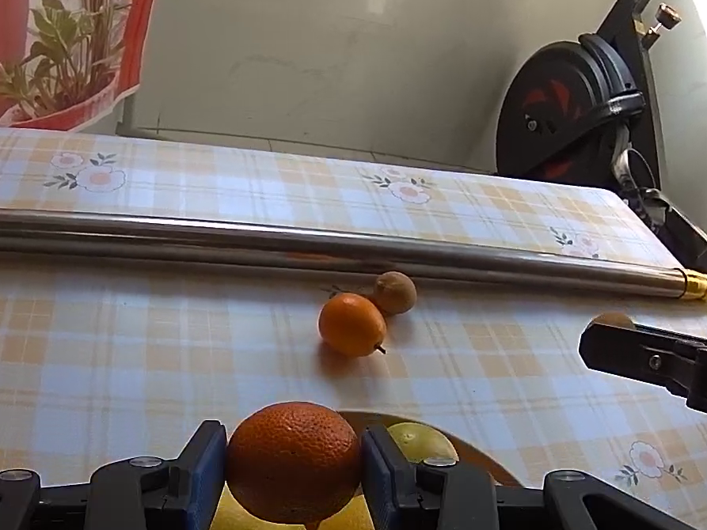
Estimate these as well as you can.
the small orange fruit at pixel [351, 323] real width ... 4 centimeters
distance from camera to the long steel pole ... 36 centimeters
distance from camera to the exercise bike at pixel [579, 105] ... 117 centimeters
